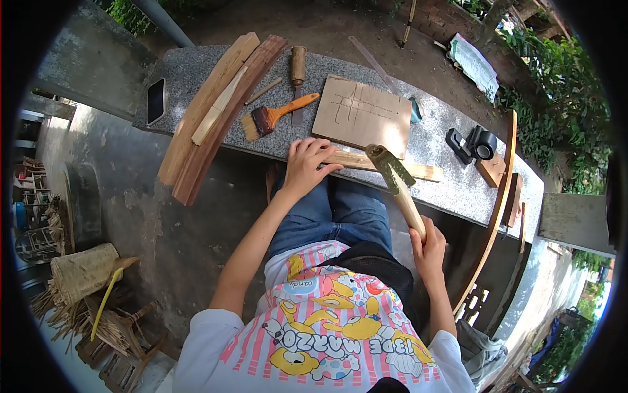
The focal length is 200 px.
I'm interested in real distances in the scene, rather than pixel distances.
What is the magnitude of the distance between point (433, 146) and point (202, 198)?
1109 mm

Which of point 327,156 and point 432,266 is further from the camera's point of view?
point 327,156

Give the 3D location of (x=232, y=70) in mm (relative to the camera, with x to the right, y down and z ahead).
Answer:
(-216, -328, 397)

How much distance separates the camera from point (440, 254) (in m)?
0.312

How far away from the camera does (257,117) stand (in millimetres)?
413

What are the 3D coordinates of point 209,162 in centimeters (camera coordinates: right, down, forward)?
(-25.0, -8.5, 41.1)

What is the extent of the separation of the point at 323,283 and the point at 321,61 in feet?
1.660

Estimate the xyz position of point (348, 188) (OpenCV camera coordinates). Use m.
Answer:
(0.085, -0.030, 0.549)

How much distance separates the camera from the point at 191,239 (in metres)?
1.021

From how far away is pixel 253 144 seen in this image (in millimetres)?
428

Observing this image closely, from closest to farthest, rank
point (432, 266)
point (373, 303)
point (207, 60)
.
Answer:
point (373, 303) → point (432, 266) → point (207, 60)

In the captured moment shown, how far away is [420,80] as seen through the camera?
1430mm

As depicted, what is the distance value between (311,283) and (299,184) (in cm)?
19.0

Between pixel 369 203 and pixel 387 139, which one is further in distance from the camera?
pixel 369 203

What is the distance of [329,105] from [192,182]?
356mm

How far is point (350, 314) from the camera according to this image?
24.9 centimetres

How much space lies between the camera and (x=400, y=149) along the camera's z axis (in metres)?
0.418

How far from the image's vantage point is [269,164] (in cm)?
99.6

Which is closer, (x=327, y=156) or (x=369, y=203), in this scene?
(x=327, y=156)

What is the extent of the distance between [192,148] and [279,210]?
25.9cm

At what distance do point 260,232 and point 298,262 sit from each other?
0.106 metres

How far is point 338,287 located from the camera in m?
0.306

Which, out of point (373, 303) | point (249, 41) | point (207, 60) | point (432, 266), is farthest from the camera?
point (207, 60)
